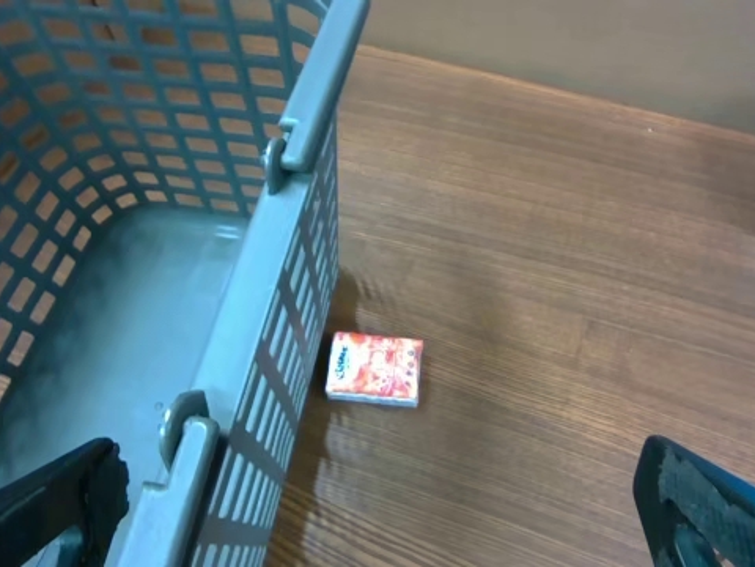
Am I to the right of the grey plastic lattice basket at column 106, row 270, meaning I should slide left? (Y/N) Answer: Y
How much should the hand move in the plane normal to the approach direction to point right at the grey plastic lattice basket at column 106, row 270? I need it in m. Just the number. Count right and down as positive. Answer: [-0.25, 0.12]
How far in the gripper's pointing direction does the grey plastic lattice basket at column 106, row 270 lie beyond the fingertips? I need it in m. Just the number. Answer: 0.34
